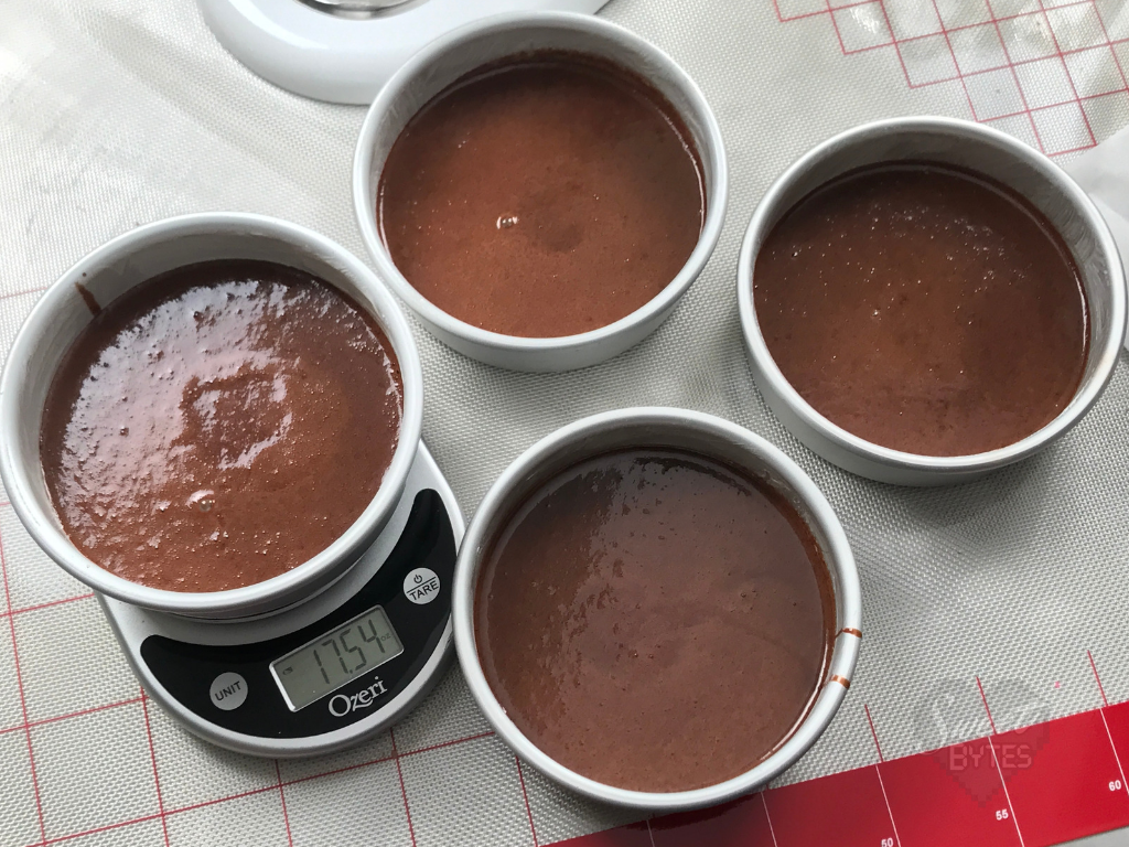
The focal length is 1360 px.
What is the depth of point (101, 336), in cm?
55.9
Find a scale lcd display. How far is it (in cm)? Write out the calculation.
Pixel: (336, 658)
Opposite edges: (280, 688), (391, 628)
Span in the image = sqrt((391 - 280)^2 + (688 - 628)^2) = 126 px
Physical span ≈ 5.3 cm
Distance from the camera = focal length * physical span / span in the image = 1360 * 5.3 / 126 = 57.2 cm
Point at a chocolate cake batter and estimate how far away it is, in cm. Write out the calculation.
Pixel: (654, 619)
Opposite edges: (477, 602), (830, 640)
Span in the image = sqrt((830 - 477)^2 + (640 - 602)^2) = 355 px
Physical span ≈ 14.6 cm
Distance from the camera = focal length * physical span / span in the image = 1360 * 14.6 / 355 = 55.9 cm
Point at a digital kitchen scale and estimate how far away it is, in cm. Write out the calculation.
Pixel: (315, 642)
Opposite edges: (170, 713), (454, 574)
Span in the image = sqrt((454 - 170)^2 + (713 - 574)^2) = 316 px
Physical span ≈ 13.2 cm
Distance from the camera = focal length * physical span / span in the image = 1360 * 13.2 / 316 = 56.8 cm
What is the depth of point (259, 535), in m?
0.539
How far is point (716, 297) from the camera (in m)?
0.621
